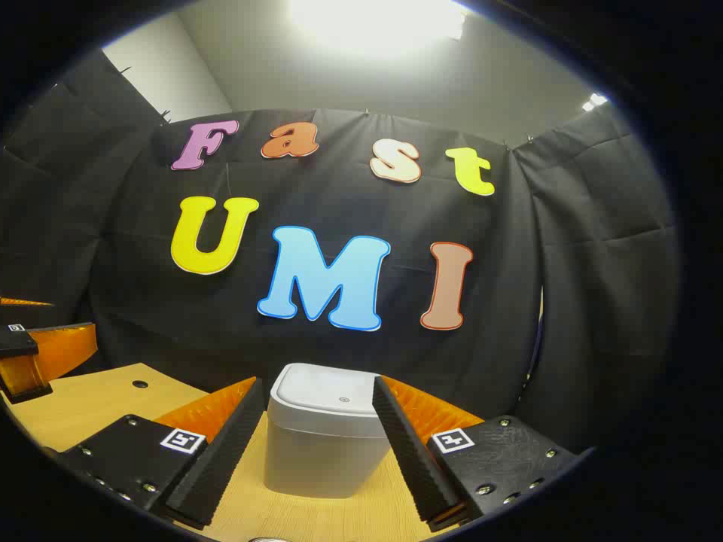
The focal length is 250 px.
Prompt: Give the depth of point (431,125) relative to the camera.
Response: 88.3 centimetres.

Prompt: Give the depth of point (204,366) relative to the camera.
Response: 57.9 centimetres.

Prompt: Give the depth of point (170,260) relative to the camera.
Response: 60.3 centimetres.

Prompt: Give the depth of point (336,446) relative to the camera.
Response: 21.7 centimetres.

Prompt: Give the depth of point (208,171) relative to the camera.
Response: 69.3 centimetres.

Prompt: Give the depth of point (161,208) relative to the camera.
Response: 61.4 centimetres.

